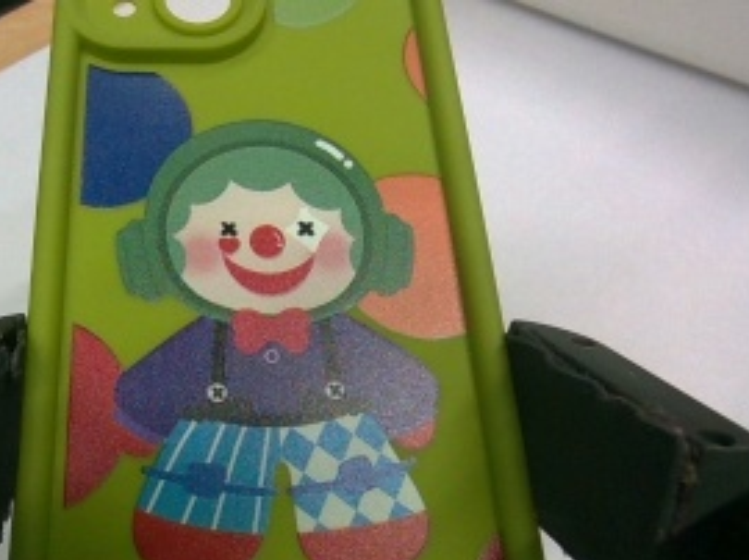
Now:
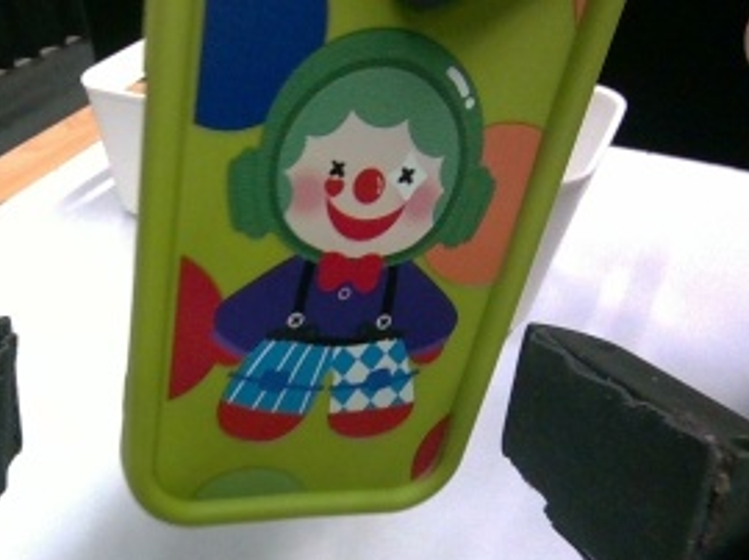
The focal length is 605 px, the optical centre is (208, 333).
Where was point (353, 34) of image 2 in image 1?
moved
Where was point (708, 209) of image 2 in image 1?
out of view
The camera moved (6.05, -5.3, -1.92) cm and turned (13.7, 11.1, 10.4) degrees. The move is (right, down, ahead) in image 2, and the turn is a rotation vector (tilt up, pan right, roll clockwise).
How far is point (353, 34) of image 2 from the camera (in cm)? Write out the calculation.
Match in image 1: it moved, so can't triangulate
Depth by eye ≈ 9.1 cm
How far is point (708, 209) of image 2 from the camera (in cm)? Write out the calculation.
Match in image 1: out of view, so can't triangulate
Depth by eye ≈ 36.2 cm
